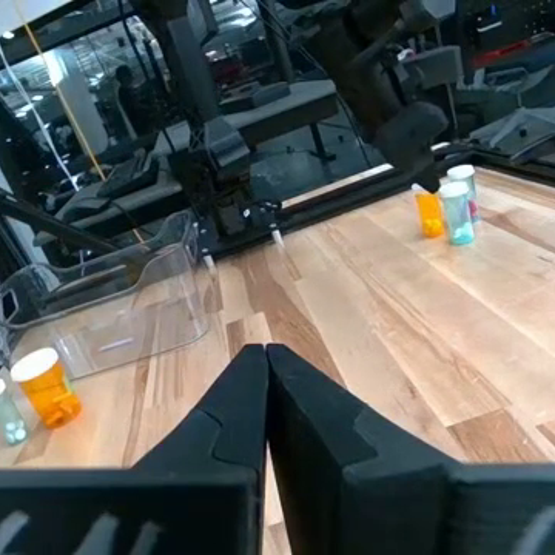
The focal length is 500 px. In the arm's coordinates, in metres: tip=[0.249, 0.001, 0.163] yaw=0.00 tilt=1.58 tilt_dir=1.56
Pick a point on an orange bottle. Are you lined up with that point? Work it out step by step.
Orange bottle: at (39, 370)
Where the gripper would land if lowered straight down: below the picture
Error right in the picture ~ -0.227 m
Error up in the picture ~ 0.299 m
Picture right, in the arm's axes = (cos(yaw), sin(yaw)) = (cos(0.00), sin(0.00)) = (1.000, 0.000)
Picture up, in the arm's axes = (-sin(yaw), cos(yaw)) = (0.000, 1.000)
Move = error right * picture right + error up * picture up = -0.227 * (1.000, 0.000) + 0.299 * (0.000, 1.000) = (-0.227, 0.299) m
New position = tip + move = (0.249, 0.001) + (-0.227, 0.299) = (0.022, 0.300) m
Length of the move = sqrt((-0.227)**2 + 0.299**2) = 0.375 m
Lined up (within 0.02 m)? 0.375 >= 0.02, so no
